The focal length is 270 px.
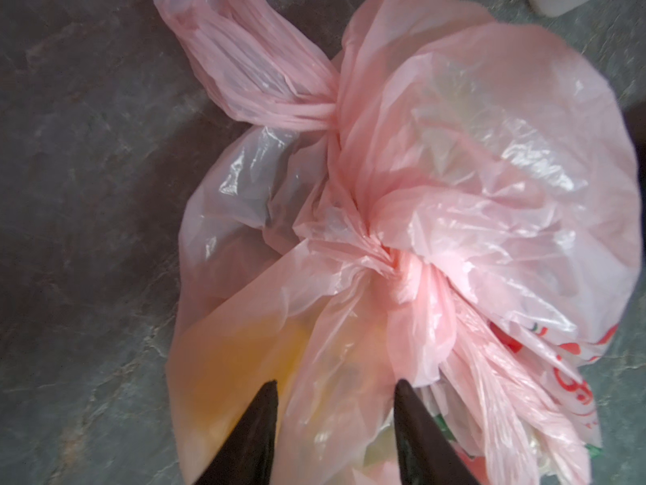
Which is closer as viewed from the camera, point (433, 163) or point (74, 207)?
point (433, 163)

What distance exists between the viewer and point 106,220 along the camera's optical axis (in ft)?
0.554

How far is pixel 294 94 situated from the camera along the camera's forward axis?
109 millimetres

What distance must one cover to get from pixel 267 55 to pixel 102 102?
0.431 feet

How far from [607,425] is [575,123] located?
0.290 metres

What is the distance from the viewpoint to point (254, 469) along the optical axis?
0.065 m

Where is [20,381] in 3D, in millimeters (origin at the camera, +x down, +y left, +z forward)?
(71, 164, 157)

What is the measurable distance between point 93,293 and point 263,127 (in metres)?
0.139

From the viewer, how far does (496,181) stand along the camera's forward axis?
0.076m

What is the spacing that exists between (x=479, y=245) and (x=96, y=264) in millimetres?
200

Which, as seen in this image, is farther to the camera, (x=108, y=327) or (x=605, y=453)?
(x=605, y=453)

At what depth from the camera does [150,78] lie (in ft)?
0.584

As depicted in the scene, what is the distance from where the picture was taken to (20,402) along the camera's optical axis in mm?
157

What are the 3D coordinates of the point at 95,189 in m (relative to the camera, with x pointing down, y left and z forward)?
(-0.029, 0.135, 0.169)

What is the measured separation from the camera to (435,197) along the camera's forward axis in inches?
3.02

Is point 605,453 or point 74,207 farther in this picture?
point 605,453

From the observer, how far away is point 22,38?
16.7cm

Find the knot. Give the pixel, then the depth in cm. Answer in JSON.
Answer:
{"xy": [396, 271], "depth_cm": 8.9}
